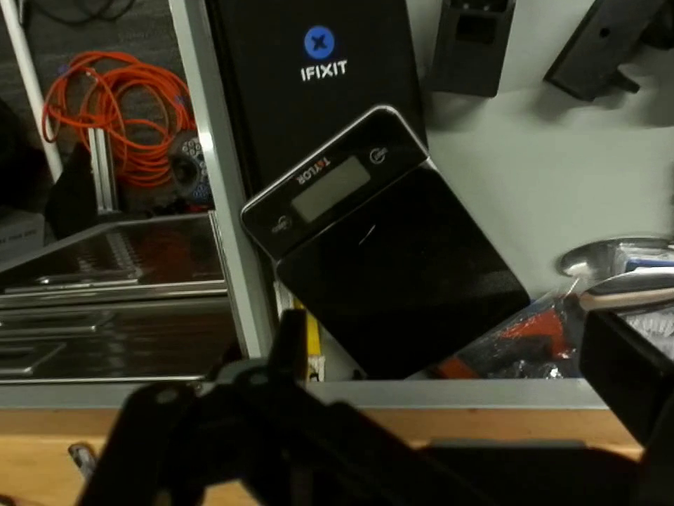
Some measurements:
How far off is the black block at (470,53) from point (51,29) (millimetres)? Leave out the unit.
1348
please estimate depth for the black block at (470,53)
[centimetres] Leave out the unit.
32.9
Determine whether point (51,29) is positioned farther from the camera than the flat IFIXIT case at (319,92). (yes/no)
yes
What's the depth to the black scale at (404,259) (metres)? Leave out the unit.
0.387
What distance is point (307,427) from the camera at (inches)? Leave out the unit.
3.6
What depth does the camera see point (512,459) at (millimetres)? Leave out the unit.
92
